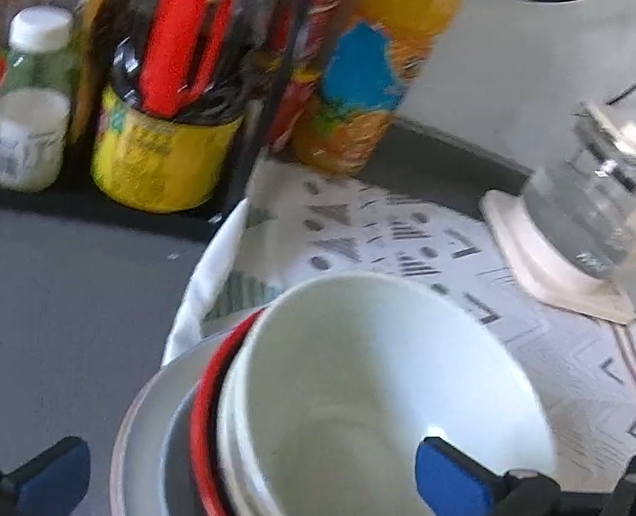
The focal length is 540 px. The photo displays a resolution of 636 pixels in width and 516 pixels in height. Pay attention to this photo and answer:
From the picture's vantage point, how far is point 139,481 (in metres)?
0.222

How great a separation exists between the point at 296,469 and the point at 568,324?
0.427 metres

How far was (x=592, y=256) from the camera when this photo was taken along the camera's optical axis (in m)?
0.510

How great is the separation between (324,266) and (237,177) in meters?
0.112

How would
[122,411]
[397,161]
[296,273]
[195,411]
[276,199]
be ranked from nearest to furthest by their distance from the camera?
[195,411] → [122,411] → [296,273] → [276,199] → [397,161]

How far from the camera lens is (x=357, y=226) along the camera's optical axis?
0.489 metres

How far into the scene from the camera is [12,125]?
310 millimetres

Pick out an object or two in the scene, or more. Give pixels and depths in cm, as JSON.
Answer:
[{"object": "white ceramic bowl", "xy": [377, 411], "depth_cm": 26.1}]

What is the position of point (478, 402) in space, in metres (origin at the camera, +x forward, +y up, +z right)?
(0.247, -0.069, 0.080)

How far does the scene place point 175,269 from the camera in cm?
37.2

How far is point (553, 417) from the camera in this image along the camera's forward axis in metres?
0.433

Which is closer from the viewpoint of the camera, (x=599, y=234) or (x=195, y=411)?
(x=195, y=411)

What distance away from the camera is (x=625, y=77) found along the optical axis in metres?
0.573

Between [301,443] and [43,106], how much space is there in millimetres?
273

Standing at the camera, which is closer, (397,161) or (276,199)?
(276,199)

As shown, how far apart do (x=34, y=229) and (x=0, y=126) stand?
79mm

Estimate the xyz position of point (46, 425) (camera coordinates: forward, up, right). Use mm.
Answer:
(258, -91, -150)

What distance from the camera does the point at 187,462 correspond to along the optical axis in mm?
222
